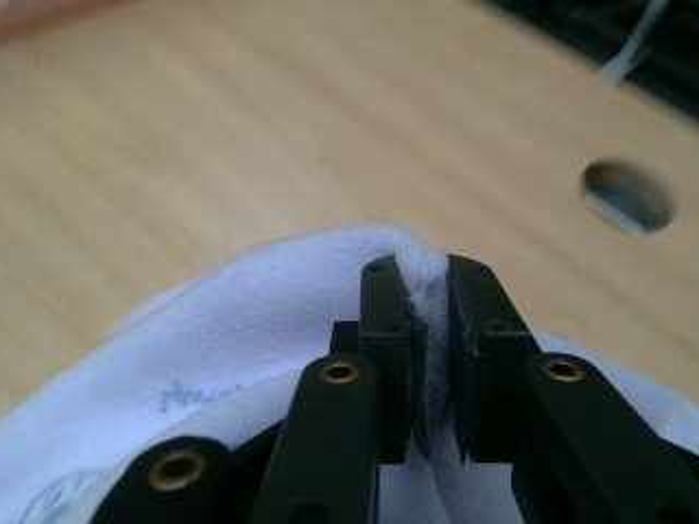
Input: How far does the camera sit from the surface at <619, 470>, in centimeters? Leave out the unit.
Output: 5.0
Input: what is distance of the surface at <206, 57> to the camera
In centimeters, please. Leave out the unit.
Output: 26.5
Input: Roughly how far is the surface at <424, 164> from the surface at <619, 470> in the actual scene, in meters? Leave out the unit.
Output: 0.197
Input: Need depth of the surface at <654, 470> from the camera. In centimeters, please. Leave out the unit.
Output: 4.9
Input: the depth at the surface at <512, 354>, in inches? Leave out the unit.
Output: 3.0
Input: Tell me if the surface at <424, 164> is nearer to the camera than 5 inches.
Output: no
